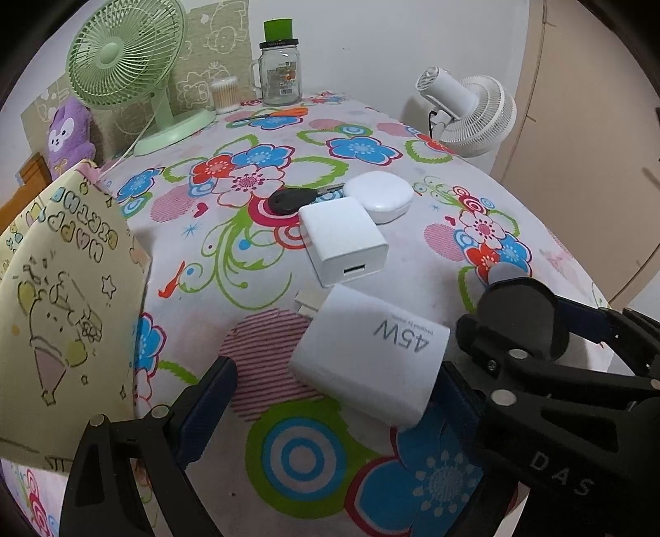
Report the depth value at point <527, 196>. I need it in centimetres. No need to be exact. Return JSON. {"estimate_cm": 85}
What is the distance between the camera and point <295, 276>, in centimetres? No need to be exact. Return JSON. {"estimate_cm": 15}
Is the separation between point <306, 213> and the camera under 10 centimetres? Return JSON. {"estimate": false}
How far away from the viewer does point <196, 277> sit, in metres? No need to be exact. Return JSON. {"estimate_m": 0.15}
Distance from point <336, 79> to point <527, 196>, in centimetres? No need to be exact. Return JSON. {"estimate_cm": 96}
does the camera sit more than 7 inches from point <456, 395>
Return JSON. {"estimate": false}
